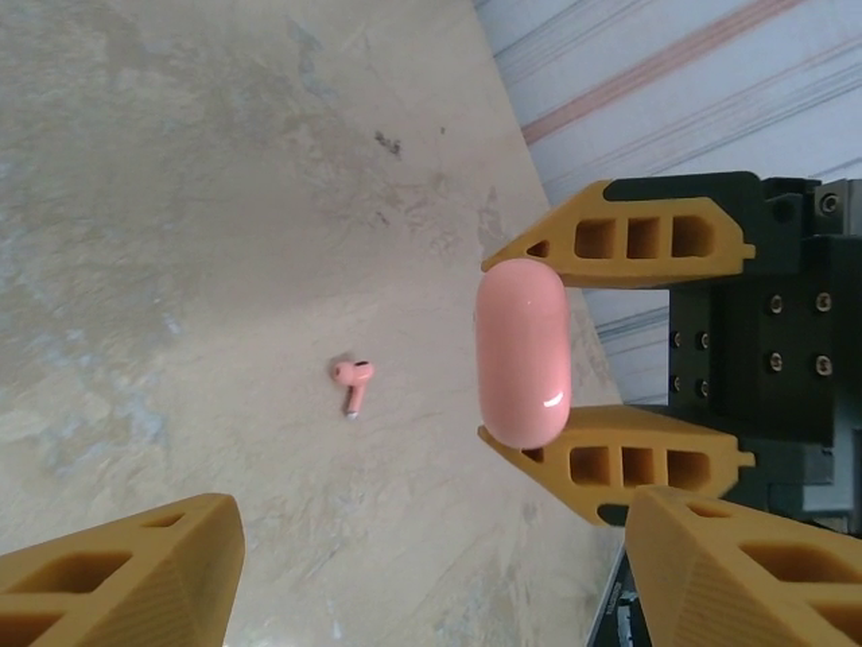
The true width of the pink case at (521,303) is 2.1 centimeters.
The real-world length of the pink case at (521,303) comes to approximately 4.2 centimeters.
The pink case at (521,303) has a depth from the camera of 11.2 centimeters.
